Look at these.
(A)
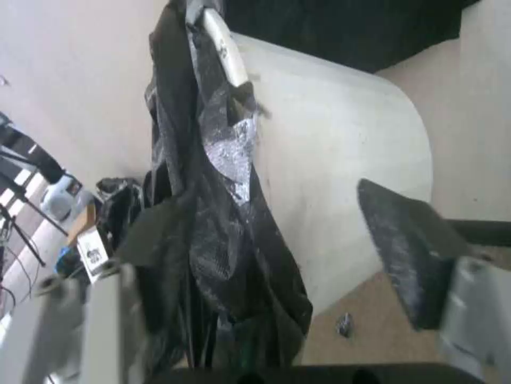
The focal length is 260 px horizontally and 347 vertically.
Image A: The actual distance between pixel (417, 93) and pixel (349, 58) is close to 5.8 inches.
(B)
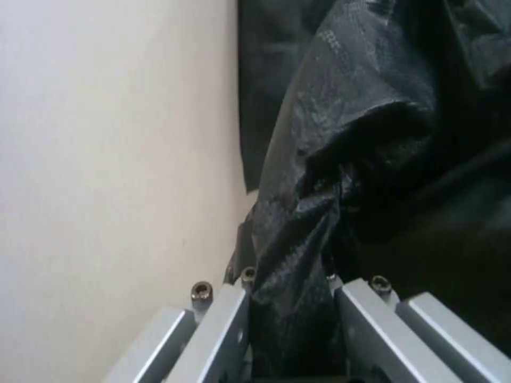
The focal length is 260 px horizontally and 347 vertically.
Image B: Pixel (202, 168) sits 15.4 inches from the camera.
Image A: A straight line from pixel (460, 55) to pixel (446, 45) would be 0.9 inches long.
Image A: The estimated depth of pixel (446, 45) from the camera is 14.0 inches.
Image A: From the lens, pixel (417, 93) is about 16.4 inches away.
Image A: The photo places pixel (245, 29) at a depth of 15.0 inches.
